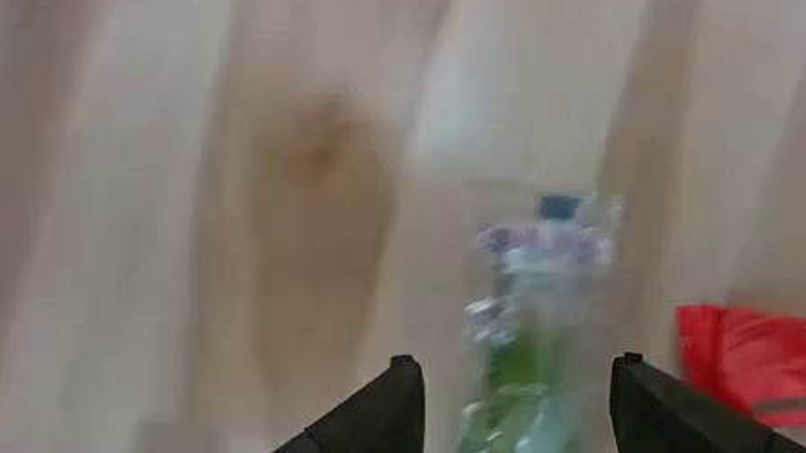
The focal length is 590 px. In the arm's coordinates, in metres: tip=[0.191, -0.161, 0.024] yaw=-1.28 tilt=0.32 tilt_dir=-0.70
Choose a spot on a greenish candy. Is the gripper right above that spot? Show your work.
Greenish candy: pixel (520, 392)
Where the gripper would land: (470, 333)
Gap right in the picture ≈ 0.013 m
Gap up in the picture ≈ -0.016 m
Picture right, in the arm's axes = (cos(yaw), sin(yaw)) = (cos(-1.28), sin(-1.28)) = (0.287, -0.958)
Picture up, in the arm's axes = (-sin(yaw), cos(yaw)) = (0.958, 0.287)
Move = gap right × picture right + gap up × picture up = 0.013 × (0.287, -0.958) + (-0.016) × (0.958, 0.287) = (-0.012, -0.017) m
New position = tip + move = (0.191, -0.161) + (-0.012, -0.017) = (0.179, -0.178) m
Length of the move = √((-0.012)² + (-0.017)²) = 0.021 m
Lined up (within 0.02 m)? 0.021 ≥ 0.02, so no
